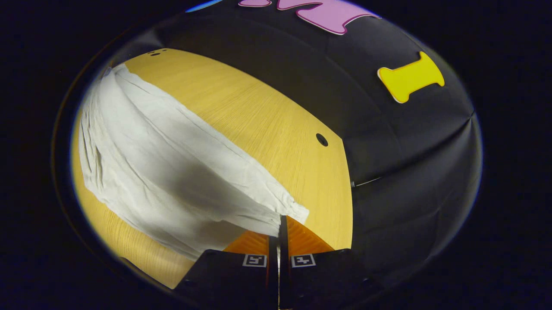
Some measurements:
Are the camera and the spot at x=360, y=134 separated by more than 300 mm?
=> yes
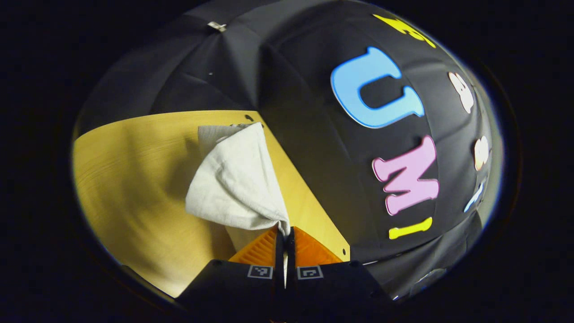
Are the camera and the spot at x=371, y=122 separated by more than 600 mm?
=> no
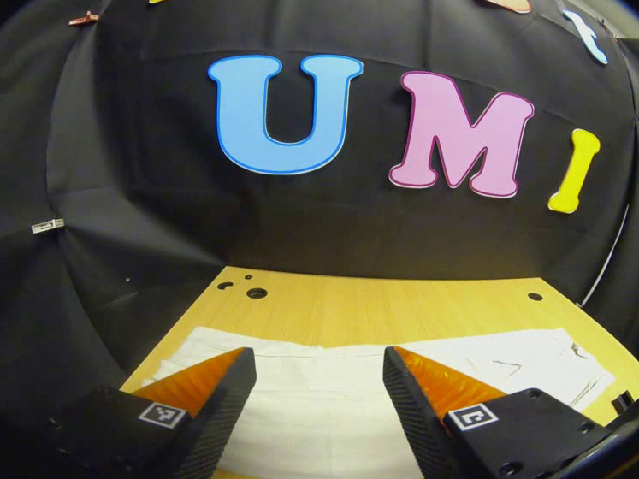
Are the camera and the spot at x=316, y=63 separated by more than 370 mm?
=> yes
